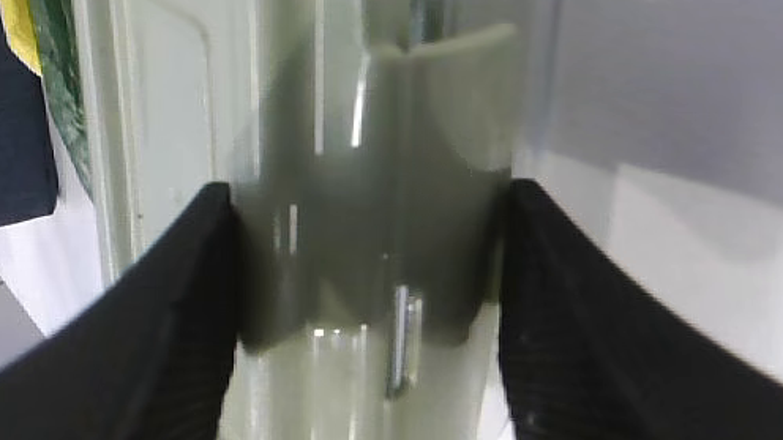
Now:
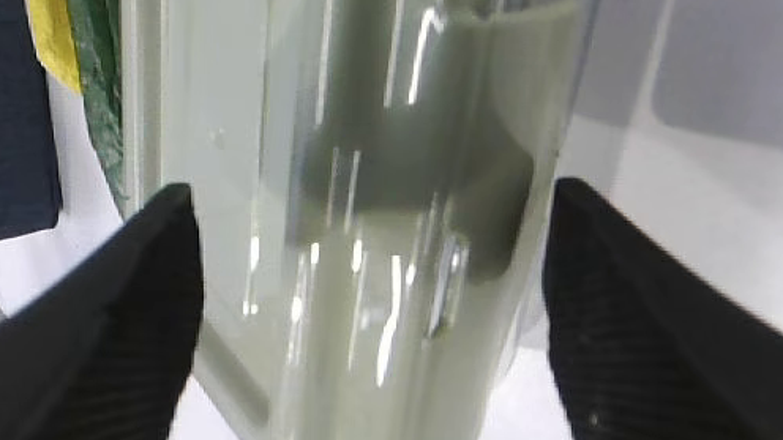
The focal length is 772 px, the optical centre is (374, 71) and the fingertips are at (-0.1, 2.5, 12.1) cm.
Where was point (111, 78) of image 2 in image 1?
[66, 58]
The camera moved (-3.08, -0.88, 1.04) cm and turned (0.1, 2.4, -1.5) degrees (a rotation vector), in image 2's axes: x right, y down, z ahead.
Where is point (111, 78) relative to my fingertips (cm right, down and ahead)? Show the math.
In image 1: (66, 58)
Lens distortion: small
With the camera's turn undone = (66, 58) rotated by (-0.1, -2.4, 1.5) degrees = (28, 50)
Disparity in x = 28 − 111 = -83 px
Pixels from centre = 28 − 374 = -346 px
Depth = (focal length × move right − pixels from centre × move ahead) ÷ disparity = (772 × (-3.08) − (-346) × 1.04) ÷ (-83) = (-2377.76 − (-359.84)) ÷ (-83) = -2017.92 ÷ (-83) = 24.3 cm
Right of the camera = (x − centre x) × depth ÷ focal length = (111 − 374) × 24.3 ÷ 772 = -8.3 cm
Down from the camera = (y − centre y) × depth ÷ focal length = (78 − 71) × 24.3 ÷ 772 = 0.2 cm
From the fingertips = (right, down, depth) − fingertips = (-8.3, 0.2, 24.3) − (-0.1, 2.5, 12.1) = (-8.2, -2.3, 12.2) cm
If I closed now, would that point be between the fingertips? no
